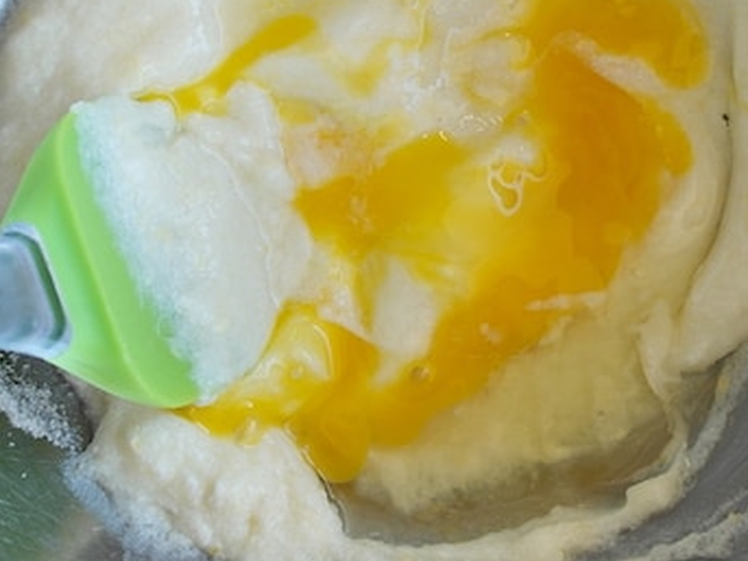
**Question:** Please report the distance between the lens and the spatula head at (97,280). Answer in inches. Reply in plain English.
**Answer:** 15.7 inches, roughly.

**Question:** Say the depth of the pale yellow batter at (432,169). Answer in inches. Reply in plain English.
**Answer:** It's roughly 17.8 inches from the lens.

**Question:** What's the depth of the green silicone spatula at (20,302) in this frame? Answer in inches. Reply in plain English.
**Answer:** The depth is 15.4 inches.

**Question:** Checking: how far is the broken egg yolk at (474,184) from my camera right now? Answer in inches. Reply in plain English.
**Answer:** 17.6 inches from the camera.

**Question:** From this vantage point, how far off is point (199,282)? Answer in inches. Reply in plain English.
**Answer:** About 16.2 inches.

